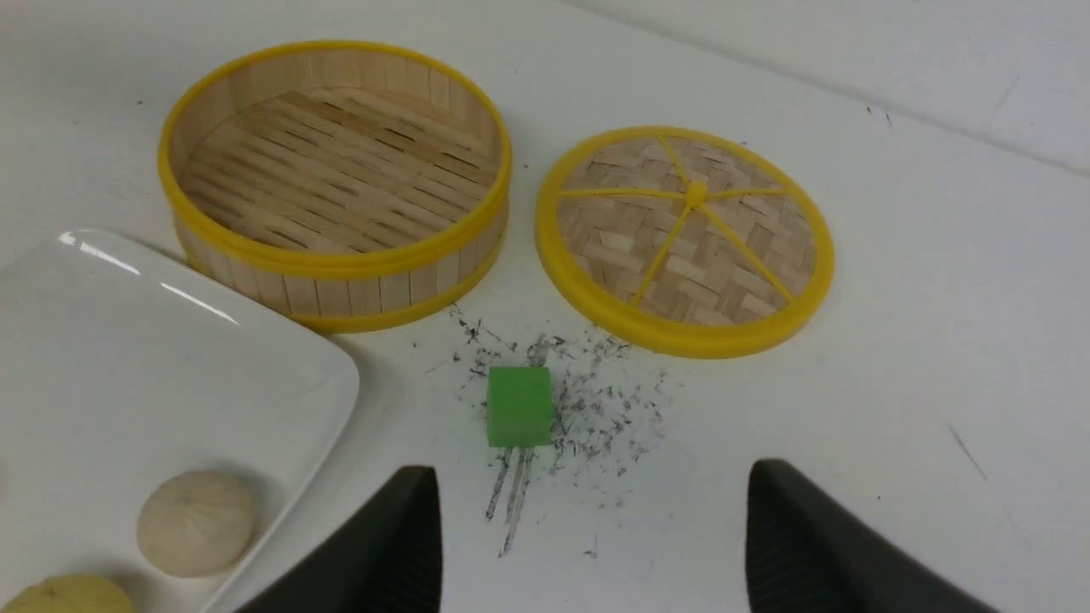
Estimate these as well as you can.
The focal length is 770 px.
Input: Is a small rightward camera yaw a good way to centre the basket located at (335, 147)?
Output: No.
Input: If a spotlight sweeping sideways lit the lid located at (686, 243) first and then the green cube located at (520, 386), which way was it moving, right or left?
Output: Left.
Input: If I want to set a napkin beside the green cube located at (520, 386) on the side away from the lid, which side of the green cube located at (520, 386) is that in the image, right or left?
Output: Left.
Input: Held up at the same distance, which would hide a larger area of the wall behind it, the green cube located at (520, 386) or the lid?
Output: The lid.
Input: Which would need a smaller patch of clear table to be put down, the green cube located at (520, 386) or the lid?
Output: The green cube.
